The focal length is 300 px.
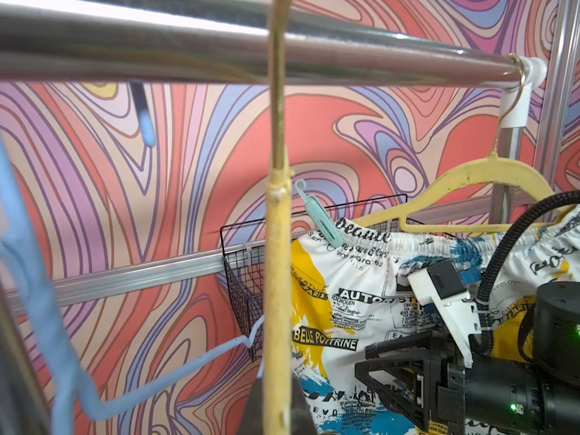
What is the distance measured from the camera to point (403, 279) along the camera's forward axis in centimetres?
32.3

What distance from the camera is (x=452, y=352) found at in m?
0.290

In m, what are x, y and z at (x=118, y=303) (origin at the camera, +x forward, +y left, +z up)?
(0.467, 0.282, -0.132)

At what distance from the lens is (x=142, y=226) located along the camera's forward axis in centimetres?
46.2

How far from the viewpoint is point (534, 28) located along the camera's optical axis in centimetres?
67.0

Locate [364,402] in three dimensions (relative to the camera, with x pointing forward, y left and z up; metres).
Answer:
(0.362, -0.089, -0.210)

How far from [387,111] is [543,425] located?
1.616 feet

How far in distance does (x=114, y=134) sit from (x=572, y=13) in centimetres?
91.0

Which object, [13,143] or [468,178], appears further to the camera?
[13,143]

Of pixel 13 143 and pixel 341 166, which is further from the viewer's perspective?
pixel 341 166

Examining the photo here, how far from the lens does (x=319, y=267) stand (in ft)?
1.101

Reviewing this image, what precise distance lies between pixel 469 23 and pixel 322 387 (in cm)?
68.2

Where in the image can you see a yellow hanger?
[277,335]

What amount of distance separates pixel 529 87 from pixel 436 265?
171mm

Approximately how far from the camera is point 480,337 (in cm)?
30.8

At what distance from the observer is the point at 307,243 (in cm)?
34.3

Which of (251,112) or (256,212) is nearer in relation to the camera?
(251,112)

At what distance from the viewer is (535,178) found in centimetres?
29.1
